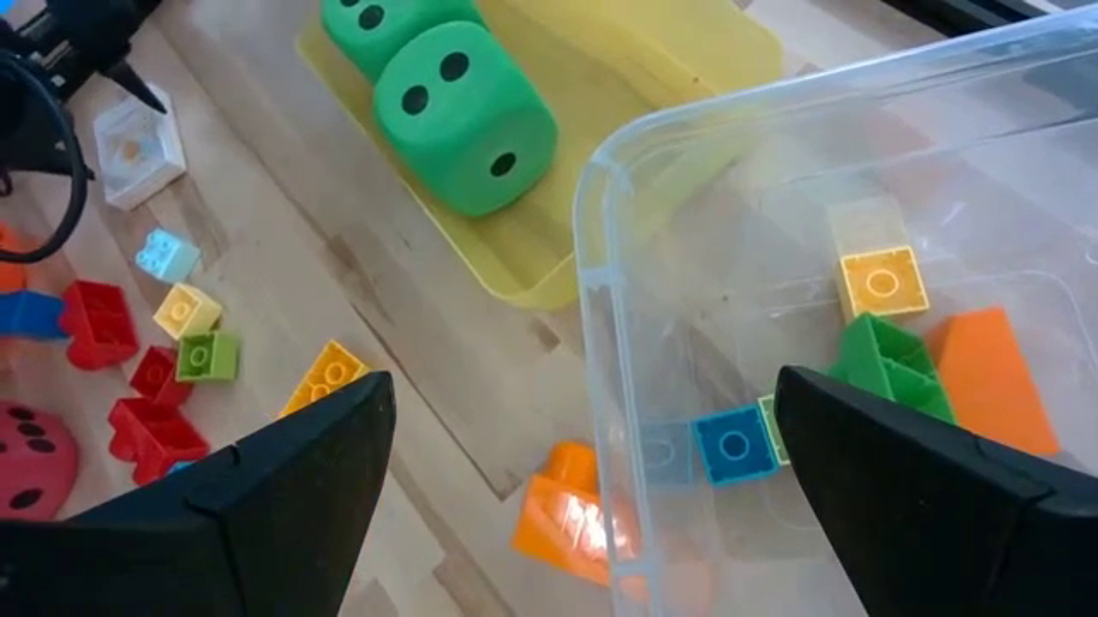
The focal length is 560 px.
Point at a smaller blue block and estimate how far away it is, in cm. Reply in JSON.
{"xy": [729, 431], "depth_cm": 26.8}
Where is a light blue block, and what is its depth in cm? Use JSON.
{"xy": [168, 254], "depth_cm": 41.3}
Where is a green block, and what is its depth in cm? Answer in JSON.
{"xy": [467, 122], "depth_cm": 28.5}
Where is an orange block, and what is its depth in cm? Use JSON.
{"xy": [985, 377], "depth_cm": 23.2}
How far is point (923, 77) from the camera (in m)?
0.159
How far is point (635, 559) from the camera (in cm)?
15.2
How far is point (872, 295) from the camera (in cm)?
26.3
